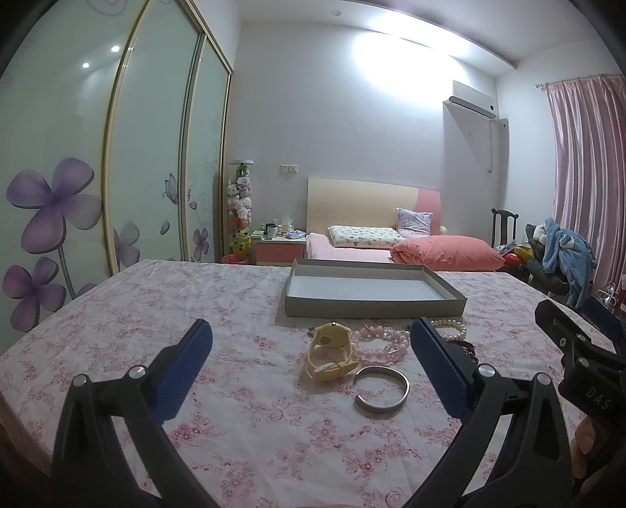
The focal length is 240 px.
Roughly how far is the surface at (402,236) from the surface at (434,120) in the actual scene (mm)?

1480 millimetres or so.

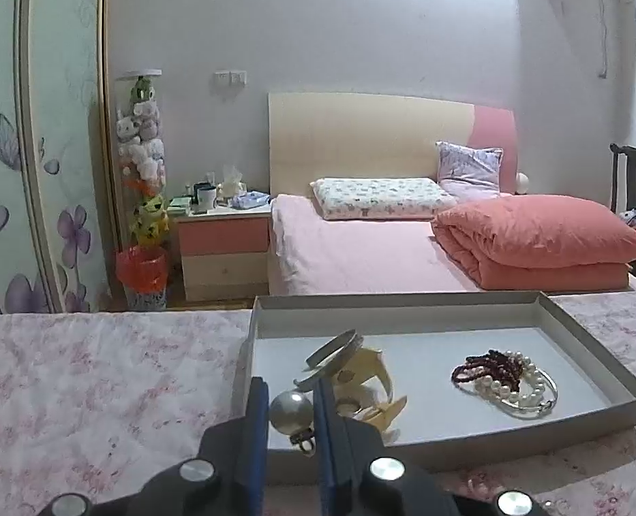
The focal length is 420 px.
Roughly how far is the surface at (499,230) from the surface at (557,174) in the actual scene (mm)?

1760 millimetres or so.

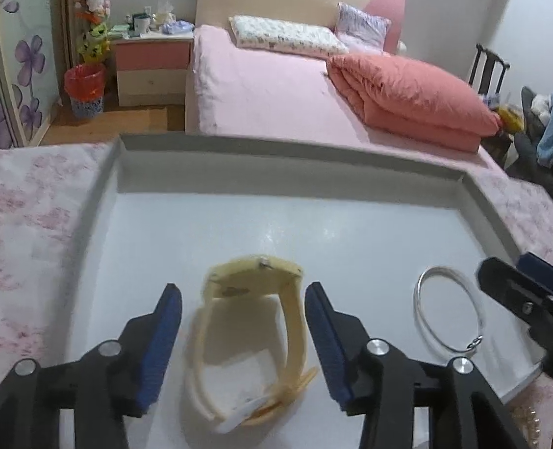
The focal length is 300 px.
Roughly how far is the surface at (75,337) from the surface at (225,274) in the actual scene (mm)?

78 millimetres or so.

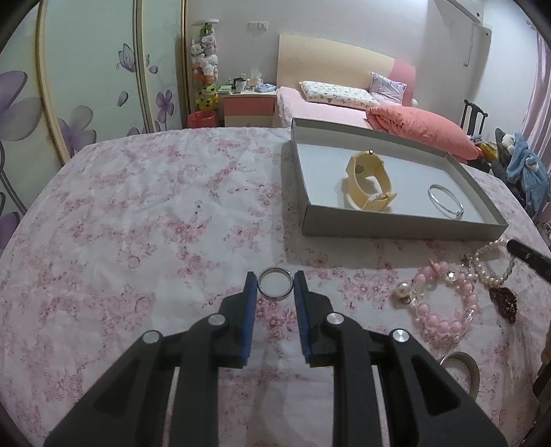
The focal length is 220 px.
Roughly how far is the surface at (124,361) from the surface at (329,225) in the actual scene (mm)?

167 millimetres or so.

